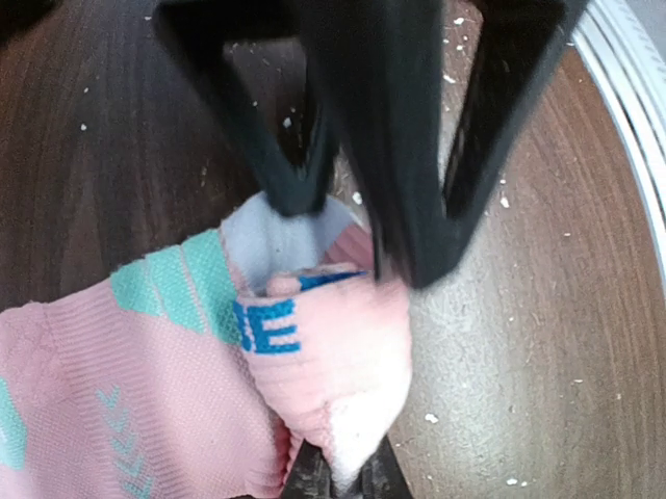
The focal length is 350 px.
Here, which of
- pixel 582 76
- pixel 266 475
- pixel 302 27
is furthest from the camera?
pixel 582 76

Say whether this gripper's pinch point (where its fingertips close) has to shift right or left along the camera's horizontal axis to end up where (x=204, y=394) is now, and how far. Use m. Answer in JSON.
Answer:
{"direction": "left", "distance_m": 0.044}

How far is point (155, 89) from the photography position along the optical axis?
12.1 centimetres

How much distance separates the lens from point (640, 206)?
0.145 metres

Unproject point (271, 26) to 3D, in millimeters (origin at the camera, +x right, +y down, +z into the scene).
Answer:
(-20, -65, 82)

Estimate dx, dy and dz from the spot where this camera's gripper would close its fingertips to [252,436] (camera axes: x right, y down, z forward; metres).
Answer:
(-0.028, 0.000, 0.001)

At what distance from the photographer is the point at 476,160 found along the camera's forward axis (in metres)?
0.064

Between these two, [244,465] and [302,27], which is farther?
[244,465]

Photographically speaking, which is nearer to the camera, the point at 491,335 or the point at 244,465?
the point at 244,465

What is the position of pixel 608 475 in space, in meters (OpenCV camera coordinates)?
(0.133, 0.108, 0.117)

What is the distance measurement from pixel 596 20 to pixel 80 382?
37.2 cm

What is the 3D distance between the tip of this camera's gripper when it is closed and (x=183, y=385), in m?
0.053

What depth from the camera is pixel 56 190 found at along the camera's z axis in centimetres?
10.9

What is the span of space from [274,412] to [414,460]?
2.18 inches

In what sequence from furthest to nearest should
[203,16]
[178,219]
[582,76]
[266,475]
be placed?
[582,76], [178,219], [266,475], [203,16]

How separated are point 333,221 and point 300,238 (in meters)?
0.012

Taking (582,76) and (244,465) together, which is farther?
(582,76)

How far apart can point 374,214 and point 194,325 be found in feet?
0.230

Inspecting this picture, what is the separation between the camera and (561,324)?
12.6cm

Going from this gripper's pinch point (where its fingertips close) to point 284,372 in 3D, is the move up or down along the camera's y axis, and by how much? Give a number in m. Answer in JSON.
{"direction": "up", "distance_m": 0.028}

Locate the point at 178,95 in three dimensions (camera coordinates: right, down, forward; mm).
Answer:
(-67, -67, 122)

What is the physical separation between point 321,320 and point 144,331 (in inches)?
2.62

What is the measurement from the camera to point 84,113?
115mm

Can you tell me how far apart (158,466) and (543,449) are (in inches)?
5.84

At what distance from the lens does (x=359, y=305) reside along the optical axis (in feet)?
0.247

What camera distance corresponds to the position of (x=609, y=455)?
0.391ft

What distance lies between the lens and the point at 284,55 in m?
0.131
